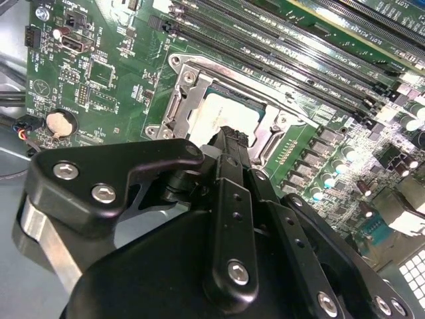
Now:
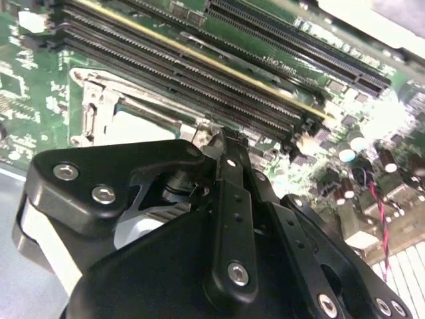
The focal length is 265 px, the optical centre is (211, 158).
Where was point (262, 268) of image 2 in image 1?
on the gripper
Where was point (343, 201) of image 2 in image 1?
[408, 172]
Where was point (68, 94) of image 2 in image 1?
[157, 81]
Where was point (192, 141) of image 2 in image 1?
[272, 122]
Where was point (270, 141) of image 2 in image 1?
[341, 119]
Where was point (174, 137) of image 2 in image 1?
[258, 117]
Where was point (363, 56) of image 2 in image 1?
out of view
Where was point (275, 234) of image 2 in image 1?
on the gripper
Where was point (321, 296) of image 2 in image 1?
on the gripper
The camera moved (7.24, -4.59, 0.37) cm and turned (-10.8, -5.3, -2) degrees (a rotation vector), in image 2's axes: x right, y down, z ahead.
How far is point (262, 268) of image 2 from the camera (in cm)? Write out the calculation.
Same point in image 1: it moves with the camera, so can't triangulate
Estimated depth ≈ 7.6 cm
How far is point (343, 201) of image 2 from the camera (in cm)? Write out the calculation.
Same point in image 1: (408, 172)
Lens distortion: small
With the camera's turn undone = (408, 172) rotated by (10.8, 5.3, 2) degrees = (451, 129)
Shift in x = 451 - 343 = 108 px
Pixels from centre = 451 - 211 = 240 px
Depth = (focal length * move right - pixels from centre * move ahead) / shift = (265 * 7.24 - 240 * 0.37) / 108 = (1918.6 - 88.8) / 108 = 1829.8 / 108 = 16.9 cm
